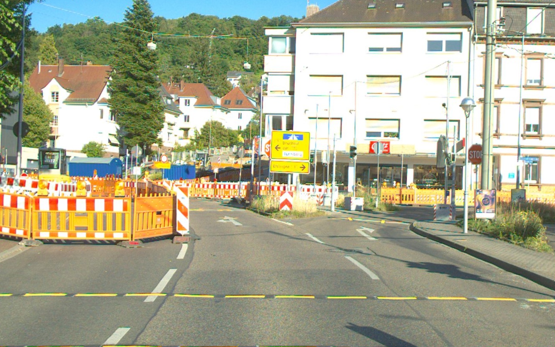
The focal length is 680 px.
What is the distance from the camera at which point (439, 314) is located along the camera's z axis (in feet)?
25.4

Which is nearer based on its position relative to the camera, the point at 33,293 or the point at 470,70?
the point at 33,293

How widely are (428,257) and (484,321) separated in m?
6.25

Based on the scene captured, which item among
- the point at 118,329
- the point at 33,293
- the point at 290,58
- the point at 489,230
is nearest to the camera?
the point at 118,329

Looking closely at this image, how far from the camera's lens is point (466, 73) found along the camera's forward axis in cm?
4719

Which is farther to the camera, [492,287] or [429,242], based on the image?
[429,242]

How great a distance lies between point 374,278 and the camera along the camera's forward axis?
10410 millimetres

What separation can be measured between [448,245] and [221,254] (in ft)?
19.7

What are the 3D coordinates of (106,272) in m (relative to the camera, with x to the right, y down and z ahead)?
(-2.74, 1.51, 10.97)

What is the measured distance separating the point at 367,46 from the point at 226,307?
42.7m

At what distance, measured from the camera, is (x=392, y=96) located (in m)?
48.3

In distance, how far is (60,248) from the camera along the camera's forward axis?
48.6 ft

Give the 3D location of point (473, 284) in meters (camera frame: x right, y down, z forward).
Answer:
(2.94, 1.59, 9.97)

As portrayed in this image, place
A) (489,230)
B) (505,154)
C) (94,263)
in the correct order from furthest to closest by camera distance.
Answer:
(505,154), (489,230), (94,263)

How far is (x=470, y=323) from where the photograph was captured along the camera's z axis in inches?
286

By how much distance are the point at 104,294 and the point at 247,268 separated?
317cm

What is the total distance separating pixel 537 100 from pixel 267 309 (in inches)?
1714

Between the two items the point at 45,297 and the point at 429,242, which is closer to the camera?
the point at 45,297

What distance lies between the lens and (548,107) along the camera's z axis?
4680 cm

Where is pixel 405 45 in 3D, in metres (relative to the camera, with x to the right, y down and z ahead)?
(9.24, -8.76, 48.19)

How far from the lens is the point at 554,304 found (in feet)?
27.9

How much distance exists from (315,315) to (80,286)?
3.74 meters

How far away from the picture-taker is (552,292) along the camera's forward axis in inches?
374
